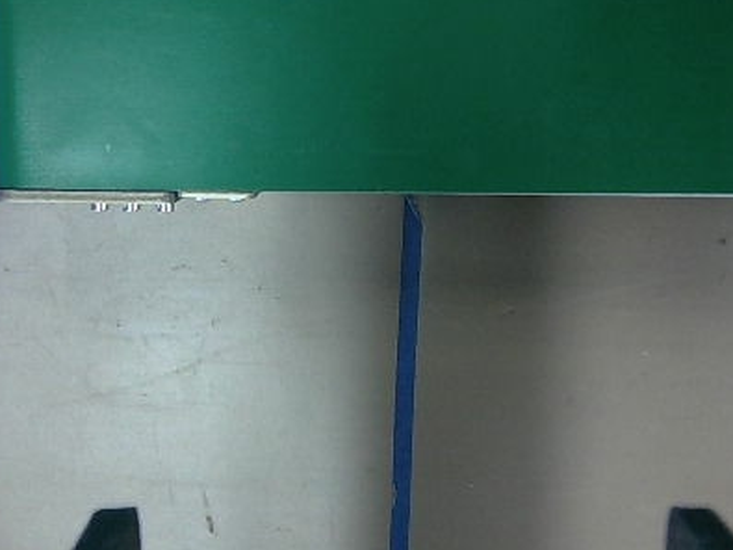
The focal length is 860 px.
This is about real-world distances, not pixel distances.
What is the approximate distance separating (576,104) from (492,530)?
0.787ft

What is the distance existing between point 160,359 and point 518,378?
0.189m

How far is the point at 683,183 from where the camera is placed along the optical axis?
1.218ft

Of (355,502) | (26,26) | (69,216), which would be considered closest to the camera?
(26,26)

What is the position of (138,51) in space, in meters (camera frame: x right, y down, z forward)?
(-0.096, -0.094, 0.354)

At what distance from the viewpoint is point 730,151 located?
37.1 centimetres

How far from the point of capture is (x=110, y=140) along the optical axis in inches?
14.16

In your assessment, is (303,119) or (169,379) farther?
(169,379)

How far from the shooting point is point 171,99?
358mm

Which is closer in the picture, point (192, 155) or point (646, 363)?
point (192, 155)

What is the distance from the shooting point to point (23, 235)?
1.433 feet

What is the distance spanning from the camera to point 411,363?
45.8cm

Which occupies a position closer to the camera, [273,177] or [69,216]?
[273,177]

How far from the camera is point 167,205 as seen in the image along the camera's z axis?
0.371 m

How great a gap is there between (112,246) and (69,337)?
5.4 centimetres

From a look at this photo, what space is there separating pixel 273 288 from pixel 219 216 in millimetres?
47

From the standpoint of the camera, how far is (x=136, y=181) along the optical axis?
0.363 m

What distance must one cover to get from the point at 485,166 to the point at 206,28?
0.131 m

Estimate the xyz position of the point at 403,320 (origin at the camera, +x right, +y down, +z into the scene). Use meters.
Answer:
(0.019, 0.024, 0.454)

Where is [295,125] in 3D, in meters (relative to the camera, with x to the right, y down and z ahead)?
(-0.030, -0.064, 0.362)

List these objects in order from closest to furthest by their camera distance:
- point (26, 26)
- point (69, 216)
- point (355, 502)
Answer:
point (26, 26), point (69, 216), point (355, 502)

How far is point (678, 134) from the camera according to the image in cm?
36.9

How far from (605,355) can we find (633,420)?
3.9cm
